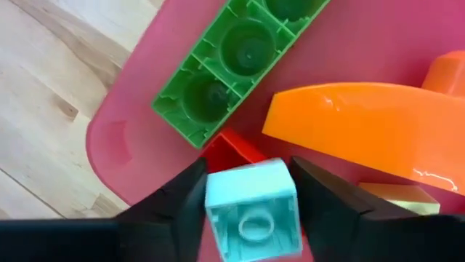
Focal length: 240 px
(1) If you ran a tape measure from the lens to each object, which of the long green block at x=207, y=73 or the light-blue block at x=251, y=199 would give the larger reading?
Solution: the long green block
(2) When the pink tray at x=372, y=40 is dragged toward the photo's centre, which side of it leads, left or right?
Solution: left
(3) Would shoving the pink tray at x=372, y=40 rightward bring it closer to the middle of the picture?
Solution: no
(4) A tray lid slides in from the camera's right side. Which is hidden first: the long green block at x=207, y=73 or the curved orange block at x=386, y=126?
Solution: the curved orange block
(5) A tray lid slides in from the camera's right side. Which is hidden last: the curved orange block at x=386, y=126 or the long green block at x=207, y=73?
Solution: the long green block
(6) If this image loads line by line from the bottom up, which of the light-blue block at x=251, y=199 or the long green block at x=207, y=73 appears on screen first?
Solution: the light-blue block
